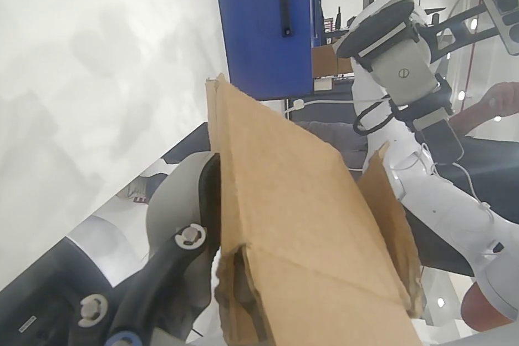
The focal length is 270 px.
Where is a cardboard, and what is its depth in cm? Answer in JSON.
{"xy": [324, 62], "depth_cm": 73.6}
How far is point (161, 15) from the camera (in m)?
0.367
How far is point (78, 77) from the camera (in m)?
0.247
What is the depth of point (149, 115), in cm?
35.0
